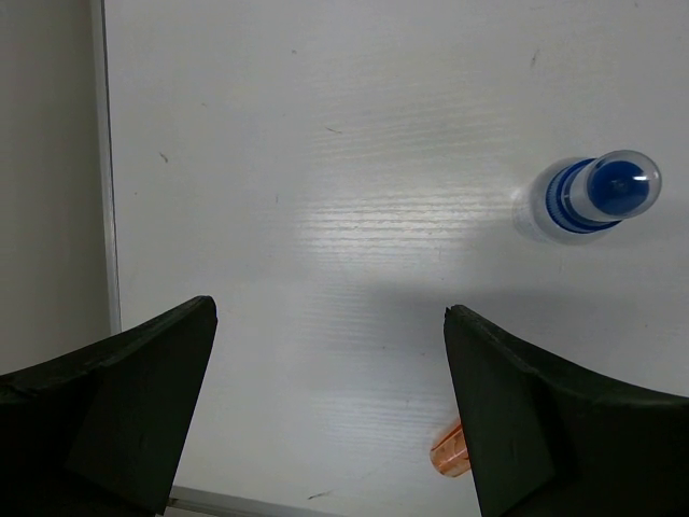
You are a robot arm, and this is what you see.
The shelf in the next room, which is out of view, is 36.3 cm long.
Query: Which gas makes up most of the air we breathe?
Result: Nitrogen.
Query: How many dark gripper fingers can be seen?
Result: Two.
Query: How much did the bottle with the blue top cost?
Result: Can't tell from the photo.
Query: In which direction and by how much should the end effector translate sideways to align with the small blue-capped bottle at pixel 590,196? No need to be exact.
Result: 7 cm to the right
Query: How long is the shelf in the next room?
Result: 36.3 cm.
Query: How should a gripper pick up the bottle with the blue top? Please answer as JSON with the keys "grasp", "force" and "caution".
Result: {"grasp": "around the sides of the body", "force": "gentle", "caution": "keep it upright and avoid pulling on the clear cap"}
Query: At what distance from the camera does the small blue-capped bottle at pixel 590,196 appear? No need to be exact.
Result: About 11 cm
